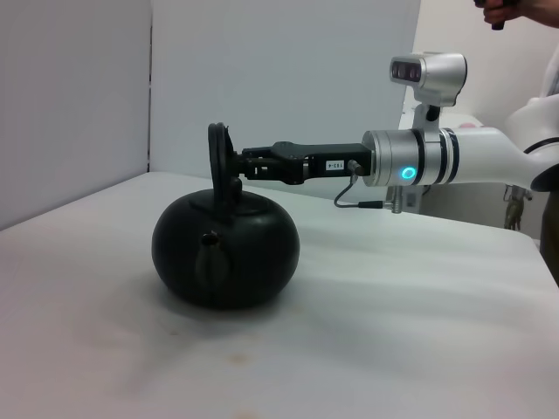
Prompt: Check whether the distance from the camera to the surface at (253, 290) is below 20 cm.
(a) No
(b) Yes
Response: a

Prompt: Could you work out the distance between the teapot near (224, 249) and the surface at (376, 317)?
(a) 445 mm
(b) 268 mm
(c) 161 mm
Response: c

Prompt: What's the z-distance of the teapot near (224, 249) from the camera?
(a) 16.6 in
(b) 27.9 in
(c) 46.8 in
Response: a

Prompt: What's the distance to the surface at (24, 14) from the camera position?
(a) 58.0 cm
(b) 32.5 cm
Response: a

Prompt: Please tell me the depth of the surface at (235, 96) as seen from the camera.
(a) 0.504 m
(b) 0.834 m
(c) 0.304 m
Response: b

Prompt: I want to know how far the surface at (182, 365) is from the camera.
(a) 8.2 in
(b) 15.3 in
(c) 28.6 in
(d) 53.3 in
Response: b

